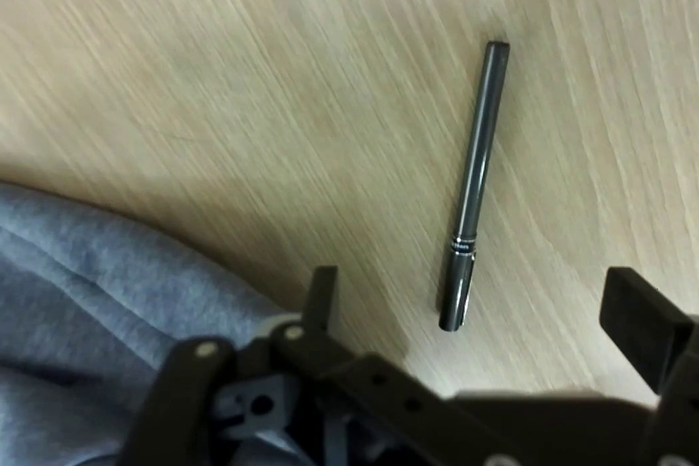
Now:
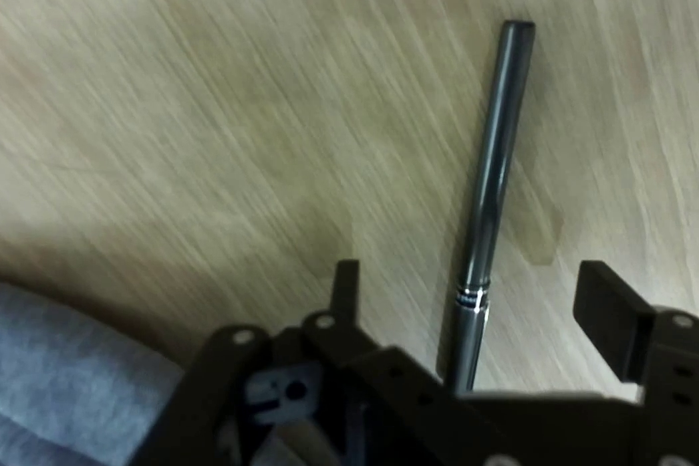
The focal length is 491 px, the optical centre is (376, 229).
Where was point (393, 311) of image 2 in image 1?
[403, 256]
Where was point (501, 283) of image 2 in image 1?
[486, 237]
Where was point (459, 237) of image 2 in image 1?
[454, 199]
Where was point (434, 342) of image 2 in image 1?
[434, 282]
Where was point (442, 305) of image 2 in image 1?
[441, 252]
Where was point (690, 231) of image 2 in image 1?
[633, 203]
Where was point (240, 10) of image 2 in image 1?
[304, 30]
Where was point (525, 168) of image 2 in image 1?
[504, 148]
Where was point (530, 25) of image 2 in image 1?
[507, 45]
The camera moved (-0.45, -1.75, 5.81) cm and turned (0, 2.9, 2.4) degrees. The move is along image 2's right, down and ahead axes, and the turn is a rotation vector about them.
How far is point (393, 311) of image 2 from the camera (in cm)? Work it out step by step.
In image 1: (403, 256)
Lens distortion: small
Corrected for the turn = (403, 256) rotated by (0, -2.9, -2.4) degrees = (379, 255)
Shift in y = 255 - 311 = -56 px
Pixels from centre = 255 - 229 = 26 px
Depth = (focal length × move down - pixels from centre × move ahead) / shift = (491 × (-1.75) - 26 × 5.81) / (-56) = (-859.25 - 151.06) / (-56) = -1010.31 / (-56) = 18.0 cm
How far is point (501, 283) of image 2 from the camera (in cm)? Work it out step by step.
In image 1: (486, 237)
Lens distortion: small
Corrected for the turn = (486, 237) rotated by (0, -2.9, -2.4) degrees = (460, 233)
Shift in y = 233 - 283 = -50 px
Pixels from centre = 233 - 229 = 4 px
Depth = (focal length × move down - pixels from centre × move ahead) / shift = (491 × (-1.75) - 4 × 5.81) / (-50) = (-859.25 - 23.24) / (-50) = -882.49 / (-50) = 17.6 cm
